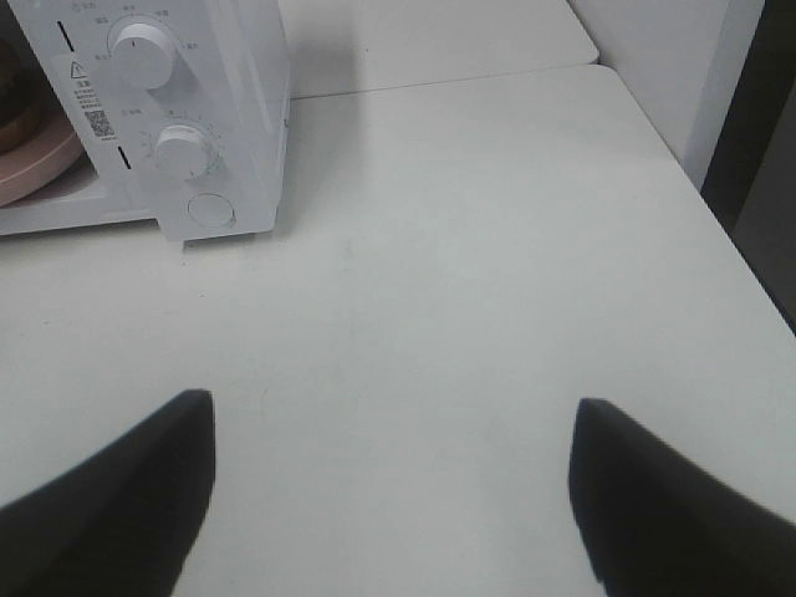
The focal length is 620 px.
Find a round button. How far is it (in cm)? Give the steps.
Pixel: (142, 52)
Endpoints: (112, 55), (175, 55)
Span in pixels = 175 - 112 = 63 px
True span ~ 3.8 cm
Depth = focal length * true span / span in pixels = 620 * 3.8 / 63 = 37.4 cm
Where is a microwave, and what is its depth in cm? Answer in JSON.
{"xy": [144, 108], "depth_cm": 43.2}
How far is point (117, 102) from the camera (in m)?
0.428
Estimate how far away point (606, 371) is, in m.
0.423
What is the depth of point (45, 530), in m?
0.070
